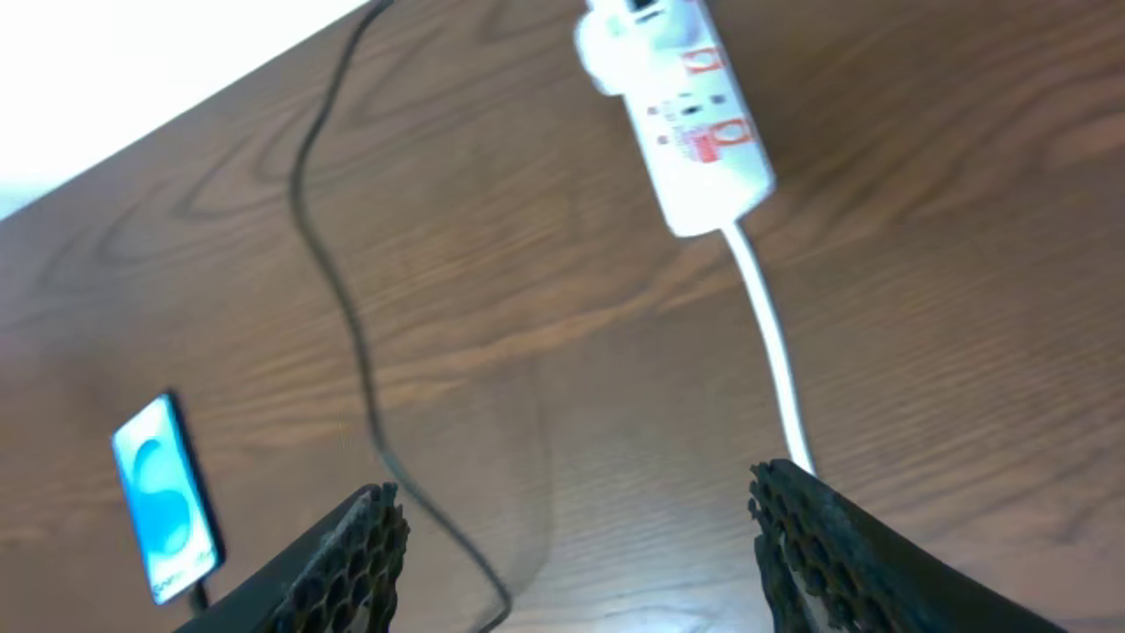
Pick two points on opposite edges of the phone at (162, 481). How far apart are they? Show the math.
True size ~ 15.6 cm
Endpoints: (142, 408), (191, 584)
Size in pixels = sqrt((191 - 142)**2 + (584 - 408)**2) = 183 px
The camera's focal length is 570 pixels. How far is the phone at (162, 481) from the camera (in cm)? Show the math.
Distance = focal length * true size / size in pixels = 570 * 15.6 / 183 = 48.6 cm
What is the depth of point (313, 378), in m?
0.45
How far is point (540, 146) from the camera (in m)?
0.41
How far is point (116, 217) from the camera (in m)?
0.56
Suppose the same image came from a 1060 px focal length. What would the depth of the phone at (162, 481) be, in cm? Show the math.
Distance = focal length * true size / size in pixels = 1060 * 15.6 / 183 = 90.4 cm
